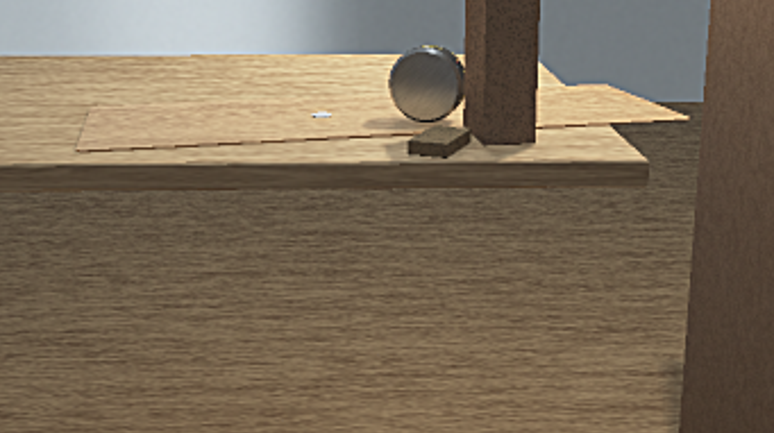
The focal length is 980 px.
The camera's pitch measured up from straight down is 72°.
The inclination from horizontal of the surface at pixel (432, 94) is 90°.
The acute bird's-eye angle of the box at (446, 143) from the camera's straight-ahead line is 24°.
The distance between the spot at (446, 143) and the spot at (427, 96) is 5.9 inches.
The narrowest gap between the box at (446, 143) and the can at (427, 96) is 2.4 inches.
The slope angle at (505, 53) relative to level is 90°.
